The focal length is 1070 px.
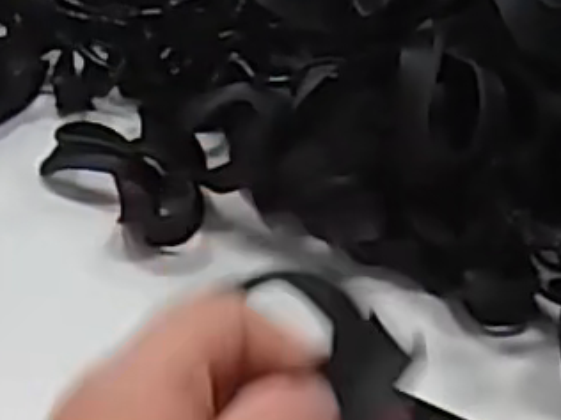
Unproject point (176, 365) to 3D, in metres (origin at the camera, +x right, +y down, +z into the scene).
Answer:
(-0.026, 0.039, 0.267)

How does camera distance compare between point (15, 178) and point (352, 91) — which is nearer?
point (352, 91)

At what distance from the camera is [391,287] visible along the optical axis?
1.846 ft

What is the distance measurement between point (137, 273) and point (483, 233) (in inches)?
7.37

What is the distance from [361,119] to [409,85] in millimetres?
32

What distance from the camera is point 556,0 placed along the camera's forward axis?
1.783 feet

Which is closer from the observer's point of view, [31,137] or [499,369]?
[499,369]

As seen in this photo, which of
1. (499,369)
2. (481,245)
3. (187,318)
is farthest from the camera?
(481,245)

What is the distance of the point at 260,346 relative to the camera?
0.29 metres

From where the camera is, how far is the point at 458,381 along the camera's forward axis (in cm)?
49.9

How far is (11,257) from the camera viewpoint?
588 mm

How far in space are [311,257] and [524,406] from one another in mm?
149

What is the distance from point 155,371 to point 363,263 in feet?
1.07

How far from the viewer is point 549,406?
0.49m

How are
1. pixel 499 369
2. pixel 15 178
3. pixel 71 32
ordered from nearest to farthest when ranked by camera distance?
pixel 499 369 < pixel 15 178 < pixel 71 32

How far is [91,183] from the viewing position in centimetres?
65.5

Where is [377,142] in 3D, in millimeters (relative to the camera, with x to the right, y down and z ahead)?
(51, -35, 570)

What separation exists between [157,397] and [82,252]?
346 millimetres

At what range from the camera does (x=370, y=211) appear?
0.57 m

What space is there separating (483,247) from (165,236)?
0.564ft

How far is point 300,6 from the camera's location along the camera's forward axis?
25.09 inches

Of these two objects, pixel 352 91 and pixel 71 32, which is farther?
pixel 71 32

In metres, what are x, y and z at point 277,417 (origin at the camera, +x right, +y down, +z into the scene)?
(-0.001, 0.052, 0.267)
